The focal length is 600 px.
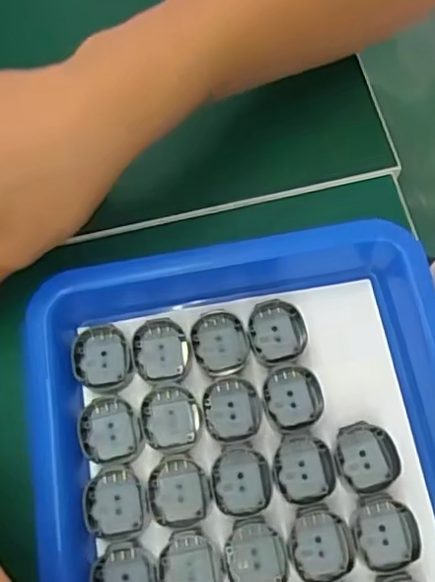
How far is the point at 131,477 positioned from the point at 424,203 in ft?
3.110

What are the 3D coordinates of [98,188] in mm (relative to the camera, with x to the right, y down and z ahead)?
(-46, -40, 236)

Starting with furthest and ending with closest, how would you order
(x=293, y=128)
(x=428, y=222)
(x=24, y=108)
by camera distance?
1. (x=428, y=222)
2. (x=293, y=128)
3. (x=24, y=108)

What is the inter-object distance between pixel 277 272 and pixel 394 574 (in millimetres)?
135

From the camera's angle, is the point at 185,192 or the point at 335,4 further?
the point at 185,192

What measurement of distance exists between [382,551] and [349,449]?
4.1cm

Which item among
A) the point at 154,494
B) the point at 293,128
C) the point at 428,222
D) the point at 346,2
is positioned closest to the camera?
the point at 154,494

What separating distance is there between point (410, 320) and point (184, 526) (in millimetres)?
136

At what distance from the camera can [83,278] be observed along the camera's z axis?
10.37 inches

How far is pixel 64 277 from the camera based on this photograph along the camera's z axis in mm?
264

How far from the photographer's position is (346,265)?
281 mm

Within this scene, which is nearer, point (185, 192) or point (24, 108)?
point (24, 108)

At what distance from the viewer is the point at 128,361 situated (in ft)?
0.870

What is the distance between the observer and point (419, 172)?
3.922ft

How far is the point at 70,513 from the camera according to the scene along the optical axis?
25.0 centimetres

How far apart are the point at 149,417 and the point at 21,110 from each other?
0.131 meters

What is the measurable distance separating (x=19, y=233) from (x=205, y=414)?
0.344 feet

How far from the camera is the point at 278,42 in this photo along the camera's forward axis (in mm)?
264

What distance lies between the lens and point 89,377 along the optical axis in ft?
0.865

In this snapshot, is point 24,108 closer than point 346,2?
Yes

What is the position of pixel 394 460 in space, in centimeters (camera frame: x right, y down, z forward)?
(7.3, 7.0, 24.5)

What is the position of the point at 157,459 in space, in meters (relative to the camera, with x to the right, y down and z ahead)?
(-0.025, 0.070, 0.250)

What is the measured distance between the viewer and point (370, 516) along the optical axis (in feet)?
0.786
